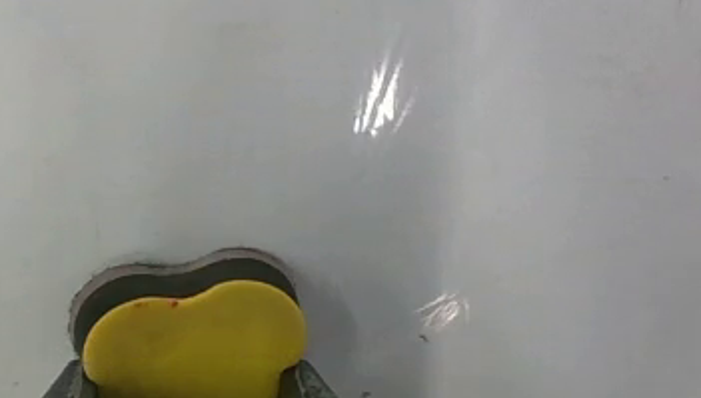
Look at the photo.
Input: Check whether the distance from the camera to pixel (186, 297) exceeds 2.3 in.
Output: Yes.
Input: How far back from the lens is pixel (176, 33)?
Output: Approx. 5.8 in.
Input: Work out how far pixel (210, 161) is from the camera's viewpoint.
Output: Approx. 6.2 in.
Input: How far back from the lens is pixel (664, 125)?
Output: Approx. 6.8 in.
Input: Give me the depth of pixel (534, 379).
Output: Approx. 7.2 in.
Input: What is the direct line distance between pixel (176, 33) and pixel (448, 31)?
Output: Approx. 1.9 in.
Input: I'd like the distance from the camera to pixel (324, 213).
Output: Approx. 6.4 in.
